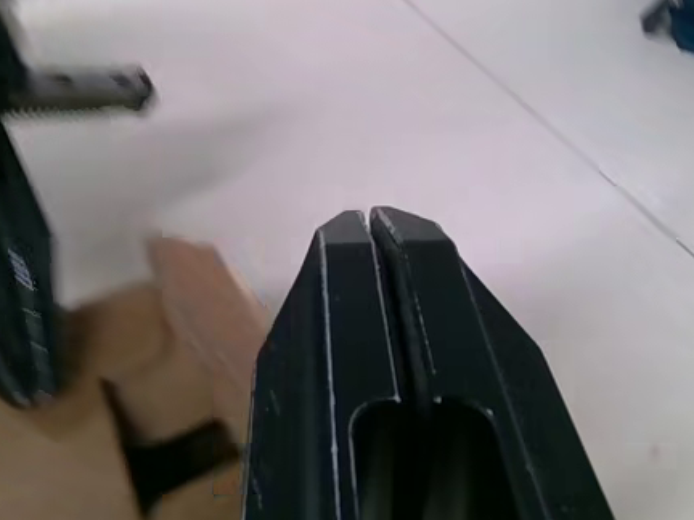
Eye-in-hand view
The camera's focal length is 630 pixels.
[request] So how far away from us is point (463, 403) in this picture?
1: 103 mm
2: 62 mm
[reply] 2: 62 mm
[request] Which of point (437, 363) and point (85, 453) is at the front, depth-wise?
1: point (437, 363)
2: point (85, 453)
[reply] 1: point (437, 363)
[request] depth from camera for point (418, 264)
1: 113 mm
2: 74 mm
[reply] 2: 74 mm
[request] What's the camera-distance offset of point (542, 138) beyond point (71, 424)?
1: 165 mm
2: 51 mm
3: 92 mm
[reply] 1: 165 mm
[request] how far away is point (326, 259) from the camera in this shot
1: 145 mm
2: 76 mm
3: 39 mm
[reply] 2: 76 mm
